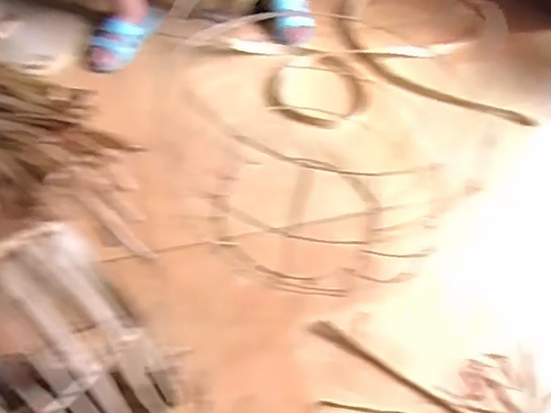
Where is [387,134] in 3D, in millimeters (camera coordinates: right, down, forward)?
(230, -147, 1252)

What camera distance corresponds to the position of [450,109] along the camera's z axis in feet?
3.854

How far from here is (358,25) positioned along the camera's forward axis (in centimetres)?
146.9

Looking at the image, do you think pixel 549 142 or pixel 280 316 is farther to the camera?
pixel 549 142

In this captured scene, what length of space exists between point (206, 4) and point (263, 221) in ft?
1.691

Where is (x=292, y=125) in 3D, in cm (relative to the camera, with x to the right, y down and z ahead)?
(3.6, -17.3, 129.6)

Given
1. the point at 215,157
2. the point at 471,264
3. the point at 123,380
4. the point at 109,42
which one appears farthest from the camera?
the point at 109,42

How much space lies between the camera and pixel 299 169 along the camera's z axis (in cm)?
122.6

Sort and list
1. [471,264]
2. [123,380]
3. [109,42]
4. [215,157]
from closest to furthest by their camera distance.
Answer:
1. [123,380]
2. [471,264]
3. [215,157]
4. [109,42]

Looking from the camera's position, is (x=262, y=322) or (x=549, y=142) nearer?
(x=262, y=322)

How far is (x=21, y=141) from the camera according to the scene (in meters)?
0.881

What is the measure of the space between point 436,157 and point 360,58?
16.59 inches

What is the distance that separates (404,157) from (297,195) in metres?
0.224

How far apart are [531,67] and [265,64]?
0.710 m

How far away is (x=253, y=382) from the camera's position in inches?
37.39

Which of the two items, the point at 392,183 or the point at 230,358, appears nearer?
the point at 230,358

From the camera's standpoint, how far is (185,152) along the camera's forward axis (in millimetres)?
1228

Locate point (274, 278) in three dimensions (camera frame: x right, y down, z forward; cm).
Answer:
(-0.2, 12.5, 105.3)

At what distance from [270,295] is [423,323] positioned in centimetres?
26.2

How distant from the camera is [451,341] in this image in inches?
39.58

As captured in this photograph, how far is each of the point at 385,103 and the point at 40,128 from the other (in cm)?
72.9

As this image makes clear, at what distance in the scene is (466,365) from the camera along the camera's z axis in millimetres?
991

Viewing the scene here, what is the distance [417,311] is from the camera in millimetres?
1023
